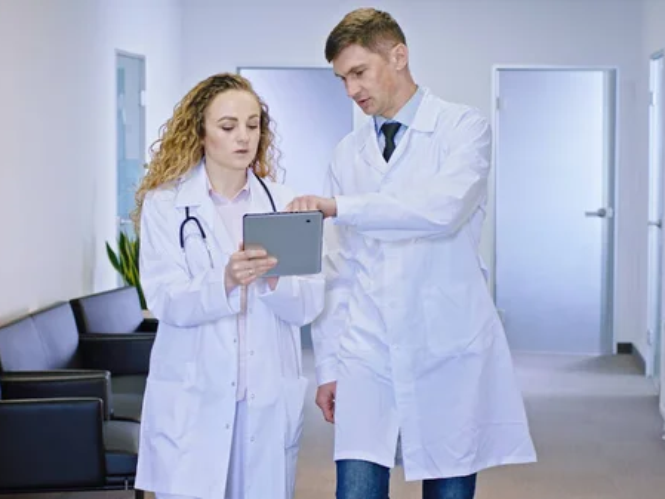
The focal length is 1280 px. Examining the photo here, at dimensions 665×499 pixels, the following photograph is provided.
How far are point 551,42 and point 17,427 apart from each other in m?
5.98

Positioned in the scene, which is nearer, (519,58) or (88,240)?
(88,240)

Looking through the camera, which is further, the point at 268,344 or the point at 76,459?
the point at 76,459

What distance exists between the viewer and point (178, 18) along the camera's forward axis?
901cm

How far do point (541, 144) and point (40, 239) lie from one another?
457cm

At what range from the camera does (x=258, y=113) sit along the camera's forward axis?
272cm

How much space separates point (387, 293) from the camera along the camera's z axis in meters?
2.66

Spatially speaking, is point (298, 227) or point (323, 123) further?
point (323, 123)

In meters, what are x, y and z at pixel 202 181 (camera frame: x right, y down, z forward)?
(-0.28, -0.14, 2.71)

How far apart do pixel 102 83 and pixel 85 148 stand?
542 millimetres

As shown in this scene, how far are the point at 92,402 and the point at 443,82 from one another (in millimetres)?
5541

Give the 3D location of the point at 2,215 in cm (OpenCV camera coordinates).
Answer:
(-132, -14, 510)

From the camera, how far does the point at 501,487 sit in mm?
5181

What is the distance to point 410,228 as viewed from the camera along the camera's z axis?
258 cm

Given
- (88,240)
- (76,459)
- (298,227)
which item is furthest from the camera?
(88,240)

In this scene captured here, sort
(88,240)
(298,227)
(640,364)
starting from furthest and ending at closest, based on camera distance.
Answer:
(640,364) → (88,240) → (298,227)

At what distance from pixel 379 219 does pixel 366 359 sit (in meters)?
0.32

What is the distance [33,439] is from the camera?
13.5 feet

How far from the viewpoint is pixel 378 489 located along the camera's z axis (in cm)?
268

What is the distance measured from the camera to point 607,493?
5.09 m

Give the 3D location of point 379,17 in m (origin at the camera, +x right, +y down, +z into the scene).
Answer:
(0.10, -0.49, 2.69)

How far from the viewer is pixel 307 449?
19.6 feet

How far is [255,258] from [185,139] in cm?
39
